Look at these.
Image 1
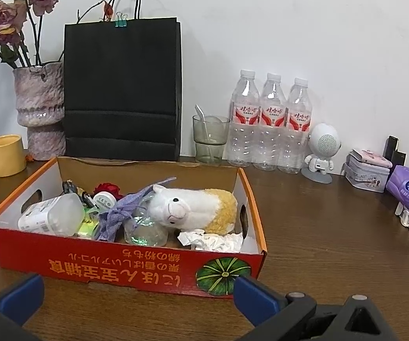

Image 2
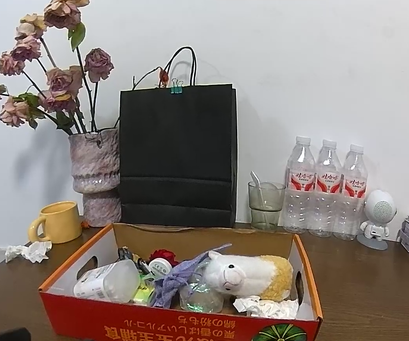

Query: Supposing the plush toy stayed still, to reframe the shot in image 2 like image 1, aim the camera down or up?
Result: Down
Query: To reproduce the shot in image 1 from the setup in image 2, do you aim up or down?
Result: Down
